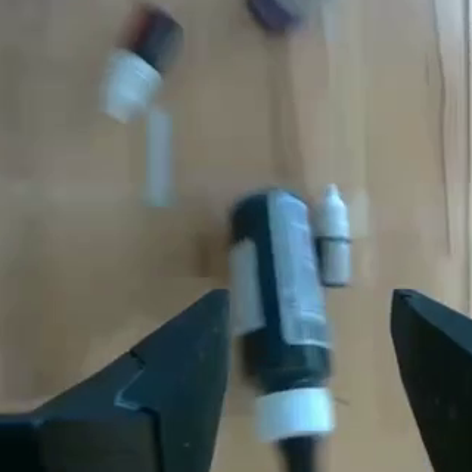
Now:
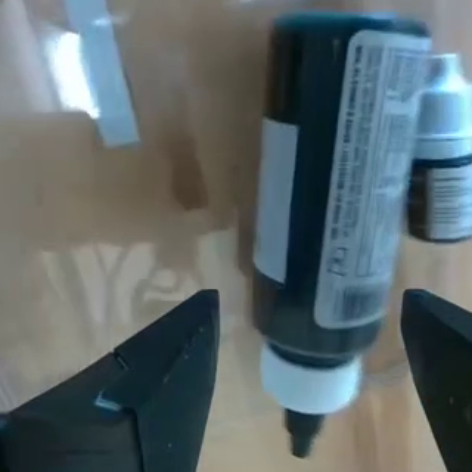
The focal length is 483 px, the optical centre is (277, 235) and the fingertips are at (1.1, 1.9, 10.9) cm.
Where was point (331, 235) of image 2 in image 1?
[281, 287]
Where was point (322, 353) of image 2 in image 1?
[297, 367]
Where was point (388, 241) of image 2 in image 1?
[315, 291]
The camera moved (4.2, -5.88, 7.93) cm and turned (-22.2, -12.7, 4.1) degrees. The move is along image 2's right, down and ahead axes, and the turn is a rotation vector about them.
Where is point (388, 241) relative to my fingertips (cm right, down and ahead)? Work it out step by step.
In image 1: (315, 291)
Lens distortion: small
With the camera's turn undone = (315, 291) rotated by (22.2, 12.7, -4.1) degrees = (428, 91)
Parallax in y = 91 - 241 = -150 px
Pixels from centre = 91 - 235 = -144 px
Depth = (focal length * move down - pixels from centre * move ahead) / parallax = (483 * (-5.88) - (-144) * 7.93) / (-150) = (-2840.04 - (-1141.92)) / (-150) = -1698.12 / (-150) = 11.3 cm
Right of the camera = (x - centre x) * depth / focal length = (388 - 277) * 11.3 / 483 = 2.6 cm
Down from the camera = (y - centre y) * depth / focal length = (241 - 235) * 11.3 / 483 = 0.1 cm
From the fingertips = (right, down, depth) - fingertips = (2.6, 0.1, 11.3) - (1.1, 1.9, 10.9) = (1.5, -1.8, 0.4) cm
Between the fingers? maybe
